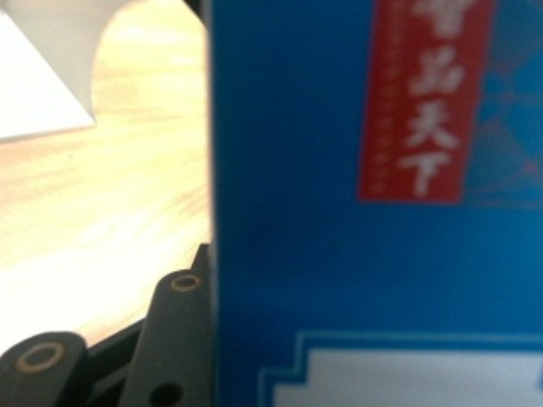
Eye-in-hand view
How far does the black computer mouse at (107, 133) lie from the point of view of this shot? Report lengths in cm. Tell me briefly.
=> This photo doesn't show any black computer mouse.
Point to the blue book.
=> (421, 255)
